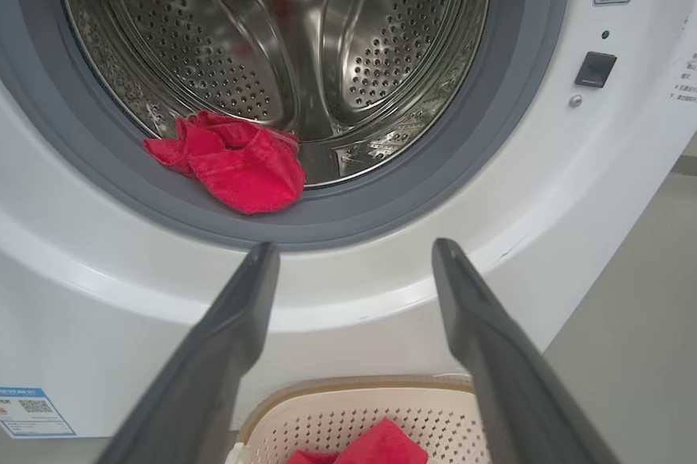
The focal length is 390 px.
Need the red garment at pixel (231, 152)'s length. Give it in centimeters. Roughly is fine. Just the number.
13
